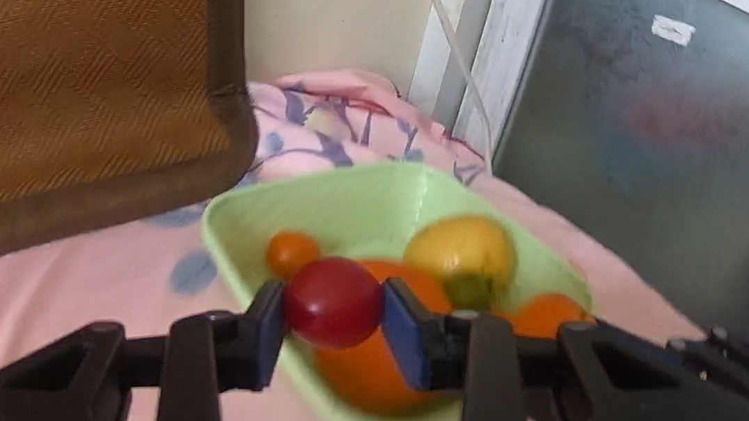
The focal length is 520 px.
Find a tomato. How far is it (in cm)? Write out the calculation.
Position in the image: (292, 249)
Endpoints: (268, 267), (310, 236)
Apparent size = sqrt((310 - 268)^2 + (267 - 236)^2) = 52 px
True size ≈ 3.0 cm
Distance = focal length * true size / apparent size = 520 * 3.0 / 52 = 30.0 cm
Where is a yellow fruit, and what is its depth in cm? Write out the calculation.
Position in the image: (469, 252)
Endpoints: (432, 224), (505, 291)
Apparent size = sqrt((505 - 432)^2 + (291 - 224)^2) = 99 px
True size ≈ 5.4 cm
Distance = focal length * true size / apparent size = 520 * 5.4 / 99 = 28.4 cm
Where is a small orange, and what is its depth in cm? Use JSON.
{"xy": [365, 374], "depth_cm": 19.8}
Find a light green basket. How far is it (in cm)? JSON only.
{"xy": [361, 211], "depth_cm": 33.3}
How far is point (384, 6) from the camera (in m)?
0.52
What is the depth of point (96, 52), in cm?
33.3
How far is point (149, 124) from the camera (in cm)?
38.6
